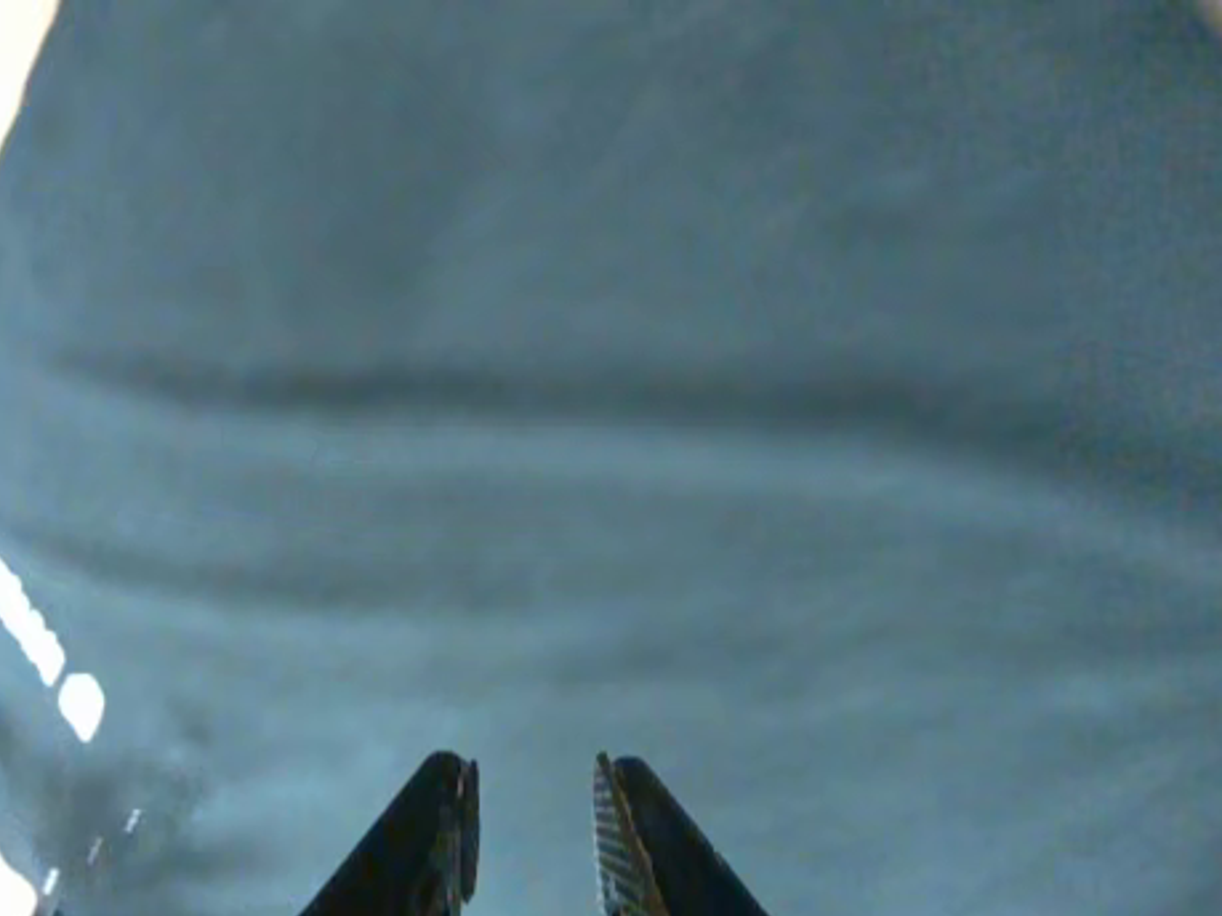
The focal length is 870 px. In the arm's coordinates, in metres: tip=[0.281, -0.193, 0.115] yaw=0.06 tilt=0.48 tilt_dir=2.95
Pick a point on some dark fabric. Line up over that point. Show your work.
Dark fabric: at (712, 387)
Spot straight below the gripper: (780, 476)
Gap right in the picture ≈ -0.017 m
Gap up in the picture ≈ 0.020 m
Picture right, in the arm's axes = (cos(yaw), sin(yaw)) = (cos(0.06), sin(0.06)) = (0.998, 0.060)
Picture up, in the arm's axes = (-sin(yaw), cos(yaw)) = (-0.060, 0.998)
Move = gap right × picture right + gap up × picture up = -0.017 × (0.998, 0.060) + 0.020 × (-0.060, 0.998) = (-0.018, 0.019) m
Target = tip + move = (0.281, -0.193) + (-0.018, 0.019) = (0.263, -0.174) m
Length of the move = √((-0.018)² + 0.019²) = 0.026 m
Already lined up (within 0.02 m)? 0.026 ≥ 0.02, so no
